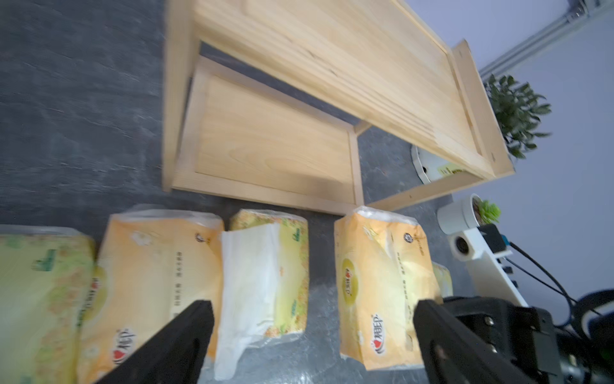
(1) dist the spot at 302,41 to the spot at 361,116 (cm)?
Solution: 5.4
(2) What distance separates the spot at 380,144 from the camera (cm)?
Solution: 51.8
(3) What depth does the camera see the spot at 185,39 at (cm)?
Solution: 9.1
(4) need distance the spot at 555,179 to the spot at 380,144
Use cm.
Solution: 46.4
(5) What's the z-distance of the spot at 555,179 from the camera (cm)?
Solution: 54.7
